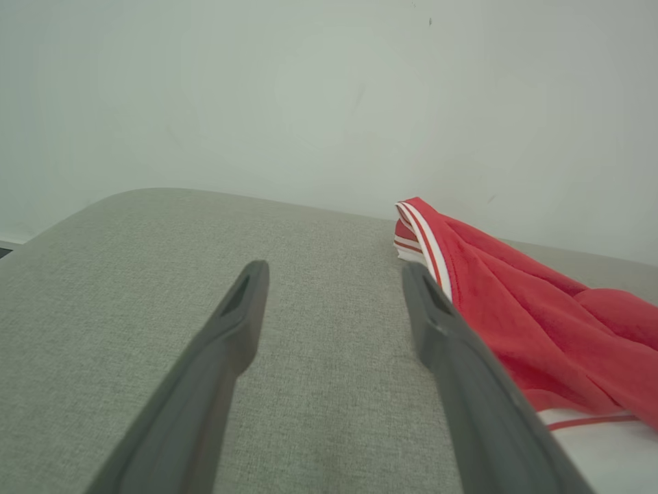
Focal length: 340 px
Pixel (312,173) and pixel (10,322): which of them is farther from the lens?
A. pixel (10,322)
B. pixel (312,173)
B
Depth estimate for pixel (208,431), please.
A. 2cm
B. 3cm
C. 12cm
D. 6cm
D
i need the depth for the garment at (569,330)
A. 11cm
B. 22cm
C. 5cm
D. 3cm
B
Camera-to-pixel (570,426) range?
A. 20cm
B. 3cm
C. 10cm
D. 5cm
A
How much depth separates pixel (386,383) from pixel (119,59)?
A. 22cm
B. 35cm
B
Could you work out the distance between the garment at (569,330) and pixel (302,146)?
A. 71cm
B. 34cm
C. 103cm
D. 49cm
D
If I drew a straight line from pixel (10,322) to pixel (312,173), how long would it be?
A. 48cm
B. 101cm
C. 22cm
A
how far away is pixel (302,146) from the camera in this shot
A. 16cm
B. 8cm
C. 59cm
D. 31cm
C
